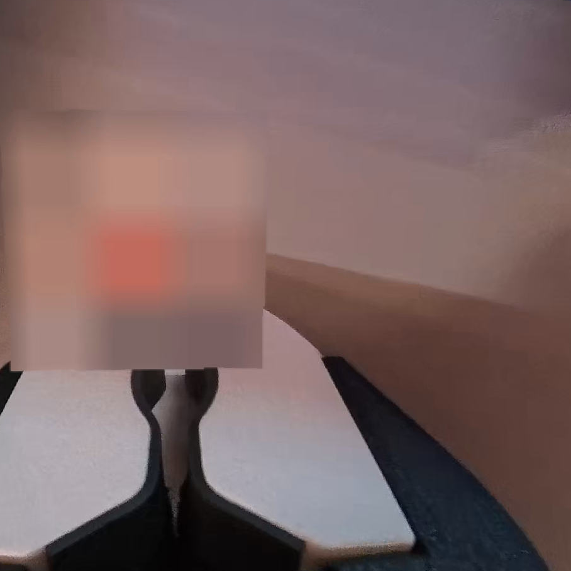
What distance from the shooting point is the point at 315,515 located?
68mm

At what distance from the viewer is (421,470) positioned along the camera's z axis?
0.256ft

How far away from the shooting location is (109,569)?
0.212 feet

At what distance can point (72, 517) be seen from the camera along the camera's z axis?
0.202 ft

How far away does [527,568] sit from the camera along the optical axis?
0.222 ft

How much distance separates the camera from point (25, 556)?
5.6 centimetres

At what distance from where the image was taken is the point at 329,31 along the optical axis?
0.152 metres

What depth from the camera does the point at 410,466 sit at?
7.8cm

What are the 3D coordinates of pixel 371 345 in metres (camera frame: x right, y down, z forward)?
(0.021, 0.017, 0.148)

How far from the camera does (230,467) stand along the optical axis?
7.3 centimetres
